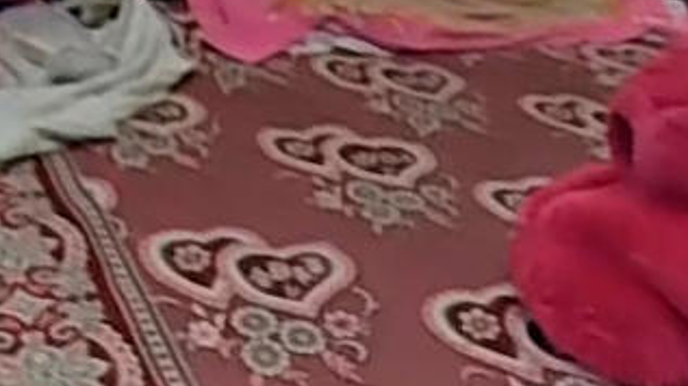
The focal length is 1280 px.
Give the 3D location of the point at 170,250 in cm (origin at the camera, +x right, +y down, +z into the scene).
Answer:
(-13.8, 4.6, 104.6)

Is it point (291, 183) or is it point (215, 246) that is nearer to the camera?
point (215, 246)

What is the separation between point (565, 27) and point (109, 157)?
70.5 centimetres

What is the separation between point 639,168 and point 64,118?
1.868ft

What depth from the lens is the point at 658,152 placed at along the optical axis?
869 mm

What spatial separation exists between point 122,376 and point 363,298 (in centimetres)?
20.6

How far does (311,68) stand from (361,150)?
24.3 cm

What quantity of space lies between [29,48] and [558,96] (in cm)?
58.0

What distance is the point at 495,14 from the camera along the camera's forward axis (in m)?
1.63

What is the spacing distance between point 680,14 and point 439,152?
2.131ft

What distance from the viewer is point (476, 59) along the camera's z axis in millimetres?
1563

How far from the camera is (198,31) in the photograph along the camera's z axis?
1.54 metres

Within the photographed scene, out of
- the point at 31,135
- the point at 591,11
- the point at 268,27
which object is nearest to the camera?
the point at 31,135

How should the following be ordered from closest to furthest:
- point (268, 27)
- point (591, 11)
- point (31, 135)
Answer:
1. point (31, 135)
2. point (268, 27)
3. point (591, 11)

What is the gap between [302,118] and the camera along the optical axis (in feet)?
4.40

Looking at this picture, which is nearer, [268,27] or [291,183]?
[291,183]

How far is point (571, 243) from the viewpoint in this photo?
3.047 feet

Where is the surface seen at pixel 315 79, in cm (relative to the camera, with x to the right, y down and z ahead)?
(-3.2, -13.0, 147.2)

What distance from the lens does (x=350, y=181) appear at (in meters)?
1.22

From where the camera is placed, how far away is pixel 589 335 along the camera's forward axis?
2.957ft

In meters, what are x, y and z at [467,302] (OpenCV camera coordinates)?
(0.097, 0.086, 0.999)

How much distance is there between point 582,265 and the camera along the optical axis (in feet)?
2.99

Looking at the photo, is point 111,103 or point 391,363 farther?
point 111,103
